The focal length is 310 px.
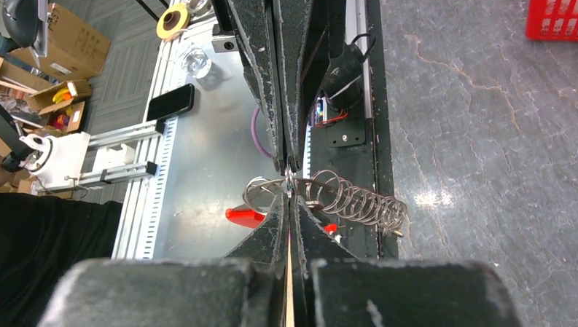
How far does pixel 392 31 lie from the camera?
0.602 m

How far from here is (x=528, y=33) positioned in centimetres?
46.9

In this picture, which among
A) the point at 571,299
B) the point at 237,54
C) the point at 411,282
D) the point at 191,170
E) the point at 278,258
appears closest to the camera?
the point at 411,282

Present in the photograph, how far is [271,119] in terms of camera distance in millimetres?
137

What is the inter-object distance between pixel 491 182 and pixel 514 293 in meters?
0.147

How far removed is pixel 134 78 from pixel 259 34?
8.556ft

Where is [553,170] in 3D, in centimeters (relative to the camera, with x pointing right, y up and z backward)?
(35.9, -0.9, -41.6)

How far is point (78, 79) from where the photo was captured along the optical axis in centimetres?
270.9

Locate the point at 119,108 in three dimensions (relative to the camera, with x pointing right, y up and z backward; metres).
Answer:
(-1.257, 0.405, -2.337)

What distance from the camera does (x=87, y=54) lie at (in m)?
2.579

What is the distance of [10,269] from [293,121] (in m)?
0.969

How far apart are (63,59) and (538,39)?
3.024 meters

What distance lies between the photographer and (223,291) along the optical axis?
33 mm

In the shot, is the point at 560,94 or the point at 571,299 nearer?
the point at 571,299

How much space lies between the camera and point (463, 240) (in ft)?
1.421

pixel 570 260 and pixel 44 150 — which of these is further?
pixel 44 150

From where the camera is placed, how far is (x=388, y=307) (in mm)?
31
